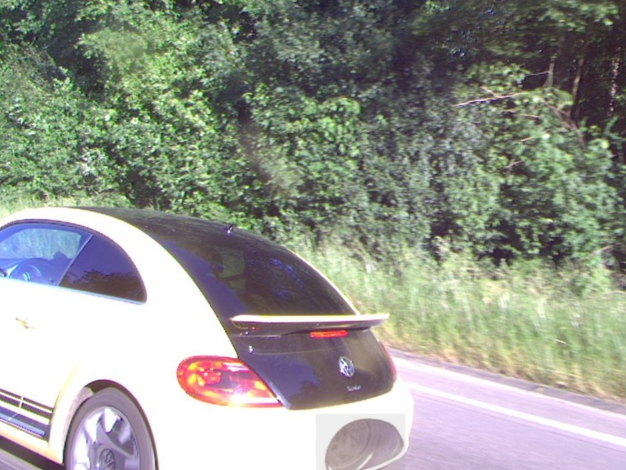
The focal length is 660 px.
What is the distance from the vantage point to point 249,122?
16.0 meters

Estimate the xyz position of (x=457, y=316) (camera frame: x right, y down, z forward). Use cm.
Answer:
(199, 108, 888)

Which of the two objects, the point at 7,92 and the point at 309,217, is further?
the point at 7,92

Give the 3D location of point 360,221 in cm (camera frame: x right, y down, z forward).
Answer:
(95, -26, 1290)

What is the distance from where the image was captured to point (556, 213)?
1131cm

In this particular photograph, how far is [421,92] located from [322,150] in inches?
93.1

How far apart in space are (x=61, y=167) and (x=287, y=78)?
30.0 ft

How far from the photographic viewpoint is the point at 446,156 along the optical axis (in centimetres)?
1243

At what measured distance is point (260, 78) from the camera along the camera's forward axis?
14861 millimetres

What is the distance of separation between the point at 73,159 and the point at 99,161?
135cm

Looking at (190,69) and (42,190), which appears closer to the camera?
(190,69)

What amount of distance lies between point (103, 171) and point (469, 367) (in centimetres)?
1365

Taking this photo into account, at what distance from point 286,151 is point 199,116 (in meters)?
3.47

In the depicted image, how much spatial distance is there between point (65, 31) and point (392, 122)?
16905 mm

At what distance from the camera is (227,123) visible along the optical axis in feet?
51.7

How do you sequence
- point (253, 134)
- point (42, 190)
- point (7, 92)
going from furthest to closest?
point (7, 92) > point (42, 190) > point (253, 134)

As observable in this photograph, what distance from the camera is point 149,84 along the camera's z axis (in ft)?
58.9

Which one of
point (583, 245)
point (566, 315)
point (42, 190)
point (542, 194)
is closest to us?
point (566, 315)

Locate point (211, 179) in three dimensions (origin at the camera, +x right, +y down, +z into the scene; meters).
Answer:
(-2.25, -1.20, 15.55)

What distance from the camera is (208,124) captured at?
16.4 m

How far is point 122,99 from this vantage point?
19.2 m

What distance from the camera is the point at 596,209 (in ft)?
35.1

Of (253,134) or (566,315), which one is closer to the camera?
(566,315)
